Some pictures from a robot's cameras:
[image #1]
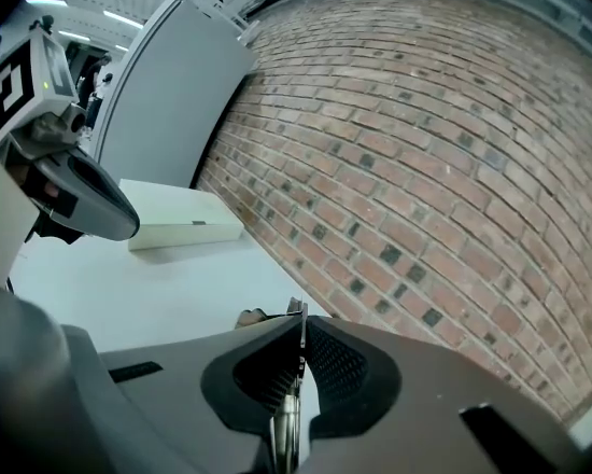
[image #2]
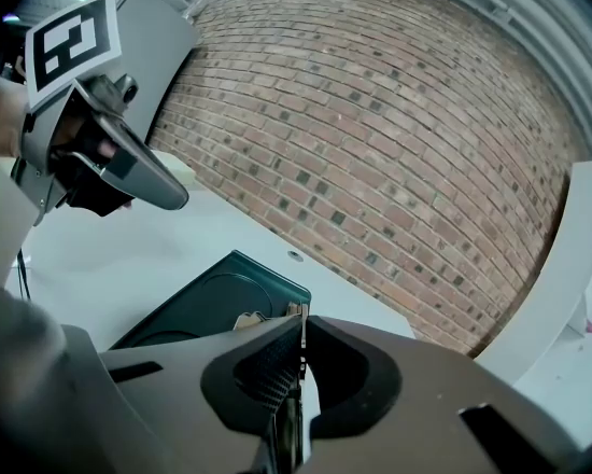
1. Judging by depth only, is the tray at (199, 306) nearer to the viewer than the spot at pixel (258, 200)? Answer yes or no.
Yes
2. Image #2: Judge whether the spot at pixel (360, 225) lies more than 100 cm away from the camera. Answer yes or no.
No
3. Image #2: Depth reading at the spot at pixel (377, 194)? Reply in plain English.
That's 49.6 cm.
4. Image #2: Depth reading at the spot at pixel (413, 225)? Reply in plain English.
That's 47.6 cm.
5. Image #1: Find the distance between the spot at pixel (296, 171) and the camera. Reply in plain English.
Depth: 51.3 cm.
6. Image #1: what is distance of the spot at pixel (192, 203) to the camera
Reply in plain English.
Roughly 44.0 cm from the viewpoint.
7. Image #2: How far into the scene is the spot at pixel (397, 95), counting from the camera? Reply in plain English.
The spot at pixel (397, 95) sits about 40.0 cm away.
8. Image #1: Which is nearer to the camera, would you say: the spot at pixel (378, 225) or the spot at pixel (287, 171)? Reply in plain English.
The spot at pixel (378, 225), I think.
